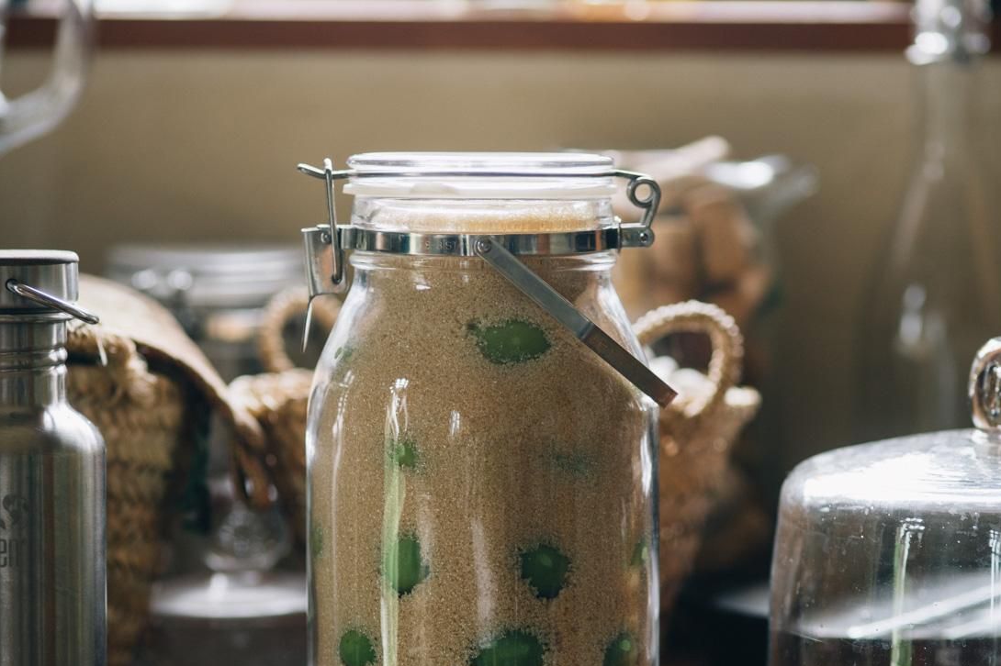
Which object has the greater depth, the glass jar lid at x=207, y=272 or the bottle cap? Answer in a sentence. Of the glass jar lid at x=207, y=272 and the bottle cap, the one with the larger depth is the glass jar lid.
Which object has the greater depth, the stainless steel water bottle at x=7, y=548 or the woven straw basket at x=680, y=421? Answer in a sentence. Of the stainless steel water bottle at x=7, y=548 and the woven straw basket at x=680, y=421, the one with the larger depth is the woven straw basket.
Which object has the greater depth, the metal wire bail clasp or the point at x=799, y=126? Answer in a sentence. Of the metal wire bail clasp and the point at x=799, y=126, the one with the larger depth is the point at x=799, y=126.
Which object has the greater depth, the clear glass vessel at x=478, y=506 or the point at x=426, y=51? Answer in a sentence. Of the clear glass vessel at x=478, y=506 and the point at x=426, y=51, the one with the larger depth is the point at x=426, y=51.
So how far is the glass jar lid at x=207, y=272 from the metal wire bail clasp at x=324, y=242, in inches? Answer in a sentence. In the real scene, the glass jar lid at x=207, y=272 and the metal wire bail clasp at x=324, y=242 are separated by 11.9 inches, point to point.
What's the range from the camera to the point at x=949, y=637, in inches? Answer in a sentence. From the viewpoint of this photo, the point at x=949, y=637 is 37.7 inches away.
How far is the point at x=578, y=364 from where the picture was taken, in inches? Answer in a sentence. The camera's distance to the point at x=578, y=364 comes out to 35.7 inches.
